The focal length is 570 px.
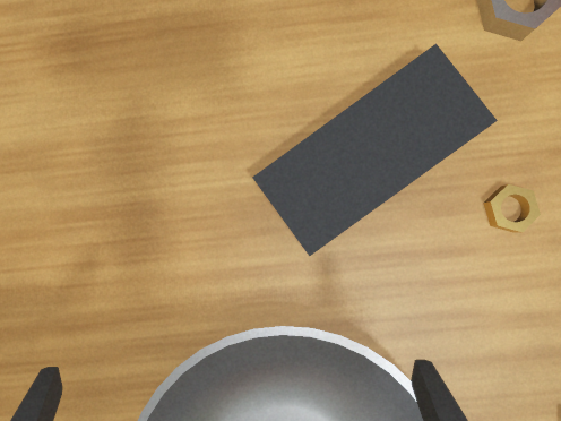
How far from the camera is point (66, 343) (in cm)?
22.6

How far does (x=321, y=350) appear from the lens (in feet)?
0.667

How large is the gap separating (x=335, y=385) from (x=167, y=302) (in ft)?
0.236

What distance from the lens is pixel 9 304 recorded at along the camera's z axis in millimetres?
227

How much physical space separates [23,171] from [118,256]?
5.4 cm

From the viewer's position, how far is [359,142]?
20.6 centimetres

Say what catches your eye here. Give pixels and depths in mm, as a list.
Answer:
- block (373, 149): 206 mm
- nut (523, 199): 218 mm

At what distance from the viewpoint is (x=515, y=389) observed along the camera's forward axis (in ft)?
0.720

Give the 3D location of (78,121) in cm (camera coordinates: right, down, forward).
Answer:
(-8.4, -3.7, 23.0)

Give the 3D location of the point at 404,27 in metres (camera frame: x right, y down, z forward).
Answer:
(0.049, -0.073, 0.228)

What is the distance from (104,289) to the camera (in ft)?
0.743

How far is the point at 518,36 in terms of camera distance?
223 millimetres

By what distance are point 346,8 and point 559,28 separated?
83 mm

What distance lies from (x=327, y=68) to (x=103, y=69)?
0.303 feet

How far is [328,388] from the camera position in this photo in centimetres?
21.6
